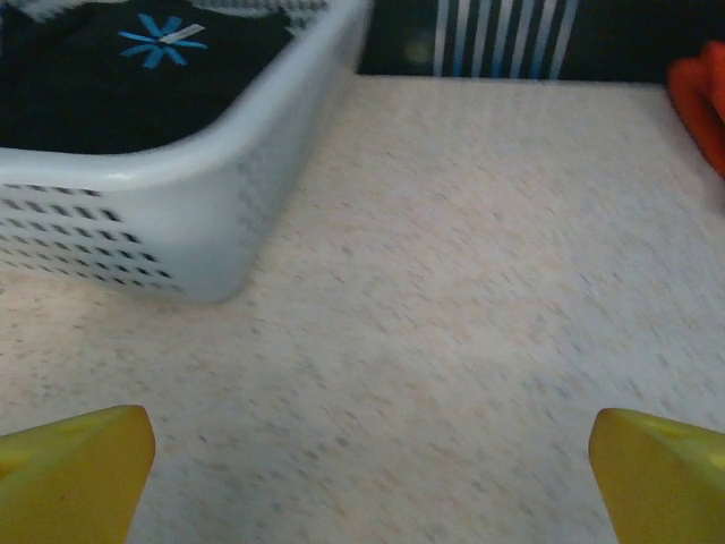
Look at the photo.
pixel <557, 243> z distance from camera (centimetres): 24.9
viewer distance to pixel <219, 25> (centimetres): 30.6
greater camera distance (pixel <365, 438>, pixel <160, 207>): pixel <365, 438>
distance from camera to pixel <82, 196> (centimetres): 13.9
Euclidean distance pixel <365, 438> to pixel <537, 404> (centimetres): 7.2
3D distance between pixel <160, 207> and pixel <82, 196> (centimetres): 2.5
